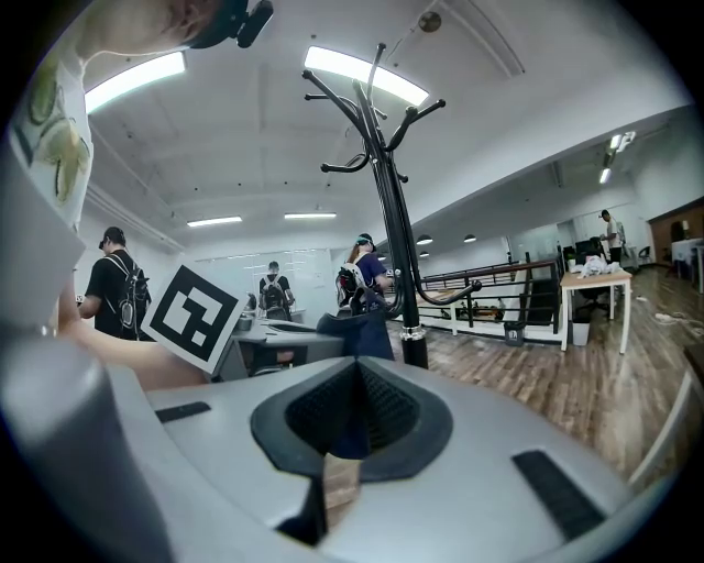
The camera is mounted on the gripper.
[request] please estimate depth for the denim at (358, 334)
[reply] 19 centimeters
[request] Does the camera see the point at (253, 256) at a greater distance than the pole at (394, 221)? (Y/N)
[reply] Y
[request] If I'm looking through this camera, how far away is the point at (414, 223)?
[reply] 311 centimeters
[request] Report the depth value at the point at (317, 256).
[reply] 480 centimeters
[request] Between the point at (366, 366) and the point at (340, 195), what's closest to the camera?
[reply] the point at (366, 366)
